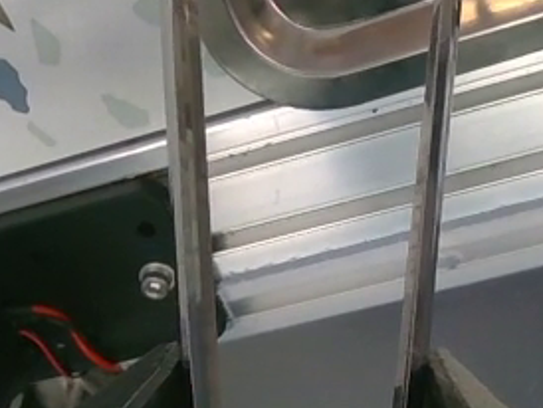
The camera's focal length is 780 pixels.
### What's the depth of pixel (20, 375) in this frame?
Approximately 29.8 cm.

### Pixel (419, 131) — depth?
Approximately 24.6 cm.

### Tell me how much more distant pixel (456, 264) is than pixel (508, 32).
Approximately 5.5 cm.

### how far away is pixel (199, 175) from the camera in this shot
Approximately 26.6 cm.

